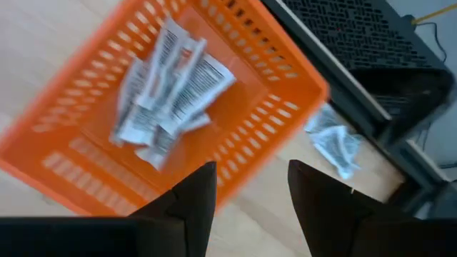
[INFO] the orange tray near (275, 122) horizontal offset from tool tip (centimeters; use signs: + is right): +2.0
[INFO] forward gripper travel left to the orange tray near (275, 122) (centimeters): 4.8
